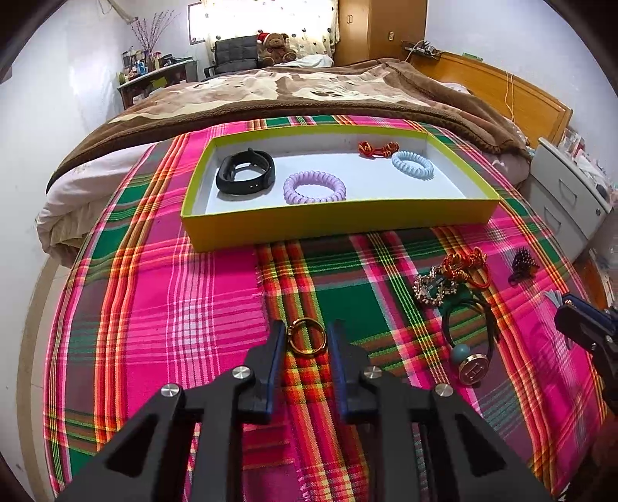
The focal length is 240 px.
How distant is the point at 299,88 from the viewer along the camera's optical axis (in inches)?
31.79

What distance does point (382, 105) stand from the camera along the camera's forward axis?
0.46 m

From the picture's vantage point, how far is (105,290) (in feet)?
0.45

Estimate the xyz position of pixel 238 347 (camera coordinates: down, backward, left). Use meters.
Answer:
(0.045, -0.123, 0.037)

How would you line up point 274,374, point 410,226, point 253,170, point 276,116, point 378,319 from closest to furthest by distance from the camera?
point 274,374 → point 378,319 → point 410,226 → point 253,170 → point 276,116

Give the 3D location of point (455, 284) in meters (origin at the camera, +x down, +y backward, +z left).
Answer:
(0.013, -0.147, -0.109)

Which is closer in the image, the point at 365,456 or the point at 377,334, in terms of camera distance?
the point at 365,456

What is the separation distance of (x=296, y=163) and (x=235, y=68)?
2304mm

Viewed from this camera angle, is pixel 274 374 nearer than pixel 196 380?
Yes

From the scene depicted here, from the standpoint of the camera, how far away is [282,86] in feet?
2.83

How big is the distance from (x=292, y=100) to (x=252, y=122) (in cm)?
19.9

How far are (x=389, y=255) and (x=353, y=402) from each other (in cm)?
12.0

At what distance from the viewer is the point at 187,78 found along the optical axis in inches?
57.77

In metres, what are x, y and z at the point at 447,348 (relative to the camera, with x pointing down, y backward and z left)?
(0.051, -0.122, -0.088)

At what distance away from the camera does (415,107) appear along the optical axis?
0.47 meters

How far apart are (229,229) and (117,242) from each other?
0.12m

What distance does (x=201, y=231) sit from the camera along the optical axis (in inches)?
5.80

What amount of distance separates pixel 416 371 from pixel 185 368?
130mm

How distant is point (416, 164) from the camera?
0.831 feet

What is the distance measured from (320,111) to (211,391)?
21.69 inches

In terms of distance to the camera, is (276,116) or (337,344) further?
(276,116)

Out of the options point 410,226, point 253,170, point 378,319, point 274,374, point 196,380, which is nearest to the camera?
point 274,374

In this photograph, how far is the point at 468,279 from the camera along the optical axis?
0.14 m
